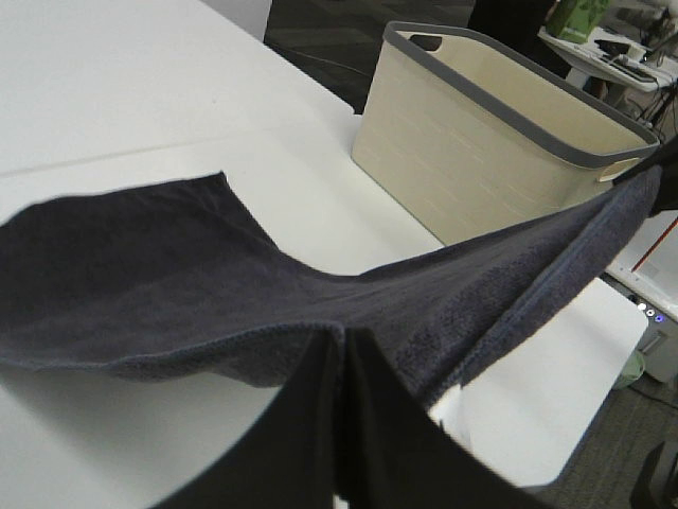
(1) How much is the distance from point (234,185) to point (316,60) (metres)? Reply in plain English.
Solution: The Euclidean distance from point (234,185) to point (316,60) measures 2.733 m.
(2) Give the depth of point (234,185) relative to the camera. [metres] Reply in plain English.
Solution: The depth of point (234,185) is 0.643 m.
(3) I need to know: is point (71,487) nearer the camera than point (316,60) is?
Solution: yes
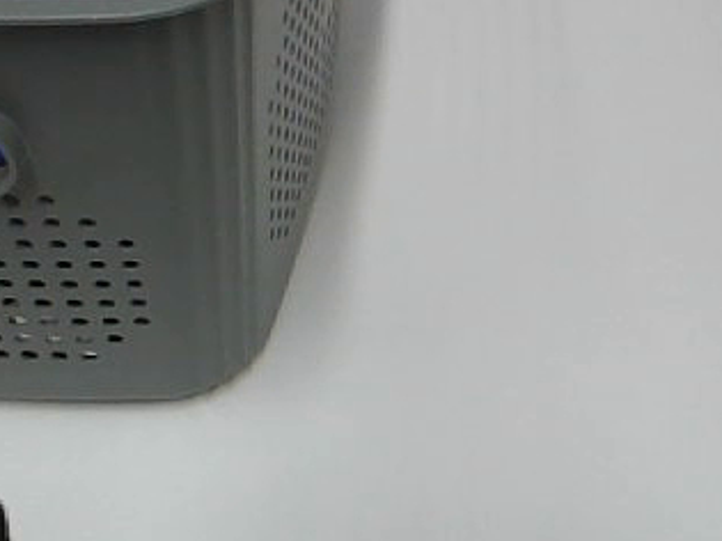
(4) How much is the distance from point (67,498) to point (63,269) (metres)? Reply in plain English.
Solution: The Euclidean distance from point (67,498) to point (63,269) measures 0.092 m.
(5) Give the depth of the basket at (118,216) relative to the camera. [metres] Reply in plain English.
Solution: The depth of the basket at (118,216) is 0.344 m.
(6) I need to know: is point (163,498) nearer the camera than point (422,65) is?
Solution: yes
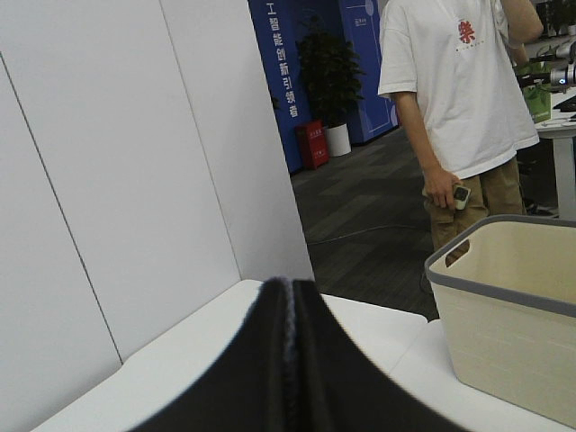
(7) How much is the distance from the person at (459,90) to point (406,265) (metres)? Reply in plain English.
Solution: The Euclidean distance from the person at (459,90) to point (406,265) measures 1.570 m.
(8) Give the depth of point (104,40) relative to the camera. [metres] Reply in plain English.
Solution: The depth of point (104,40) is 1.108 m.
(9) I need to know: is the person at (459,90) nearer the camera than point (406,265) is?
Solution: yes
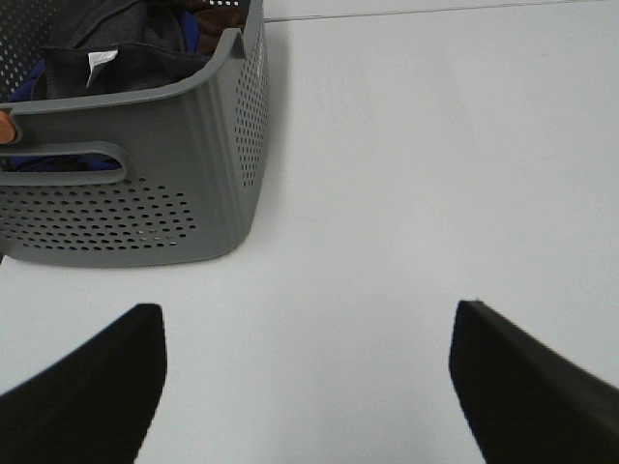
(10) How much is the distance from the small white tag at (99,63) to the grey perforated basket at (145,213) (metres)? Reply in plain English.
Solution: The Euclidean distance from the small white tag at (99,63) to the grey perforated basket at (145,213) measures 0.149 m.
(11) Give the depth of the grey perforated basket at (145,213) relative to the camera. [metres] Reply in plain English.
Solution: The depth of the grey perforated basket at (145,213) is 0.360 m.
(12) I need to know: is point (138,212) nearer the camera than point (520,246) is?
Solution: yes
